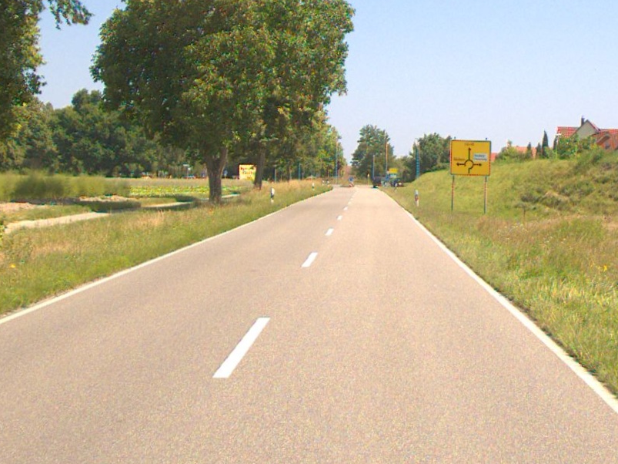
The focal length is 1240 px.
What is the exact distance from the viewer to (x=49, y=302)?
51.8ft

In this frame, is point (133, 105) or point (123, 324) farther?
point (133, 105)

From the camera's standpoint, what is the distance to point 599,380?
963cm

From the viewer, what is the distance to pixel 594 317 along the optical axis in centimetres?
1242

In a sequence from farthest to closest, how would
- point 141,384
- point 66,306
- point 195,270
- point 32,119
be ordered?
1. point 32,119
2. point 195,270
3. point 66,306
4. point 141,384

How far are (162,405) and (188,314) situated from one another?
5.64 m

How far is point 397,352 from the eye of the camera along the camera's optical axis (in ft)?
36.2

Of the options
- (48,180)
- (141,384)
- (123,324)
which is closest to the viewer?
(141,384)

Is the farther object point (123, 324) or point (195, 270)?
point (195, 270)

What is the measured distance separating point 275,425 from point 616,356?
3.45 metres

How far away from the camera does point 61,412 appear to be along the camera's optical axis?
8.28 m

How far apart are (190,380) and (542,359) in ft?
10.4

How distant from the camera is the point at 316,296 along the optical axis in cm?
1599

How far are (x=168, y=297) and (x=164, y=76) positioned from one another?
140 ft

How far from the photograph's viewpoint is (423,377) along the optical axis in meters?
9.64

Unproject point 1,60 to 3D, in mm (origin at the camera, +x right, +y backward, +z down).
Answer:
(-5709, -23587, -3052)

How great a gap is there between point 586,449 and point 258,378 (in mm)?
3000

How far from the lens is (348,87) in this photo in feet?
208

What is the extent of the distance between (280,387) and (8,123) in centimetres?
1668

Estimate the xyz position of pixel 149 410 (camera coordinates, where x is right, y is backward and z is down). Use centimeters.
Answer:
(-104, -835, 111)

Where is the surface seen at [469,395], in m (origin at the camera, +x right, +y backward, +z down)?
(1.14, -8.84, 1.11)

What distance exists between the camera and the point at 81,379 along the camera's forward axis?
378 inches

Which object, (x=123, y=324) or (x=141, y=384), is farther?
(x=123, y=324)
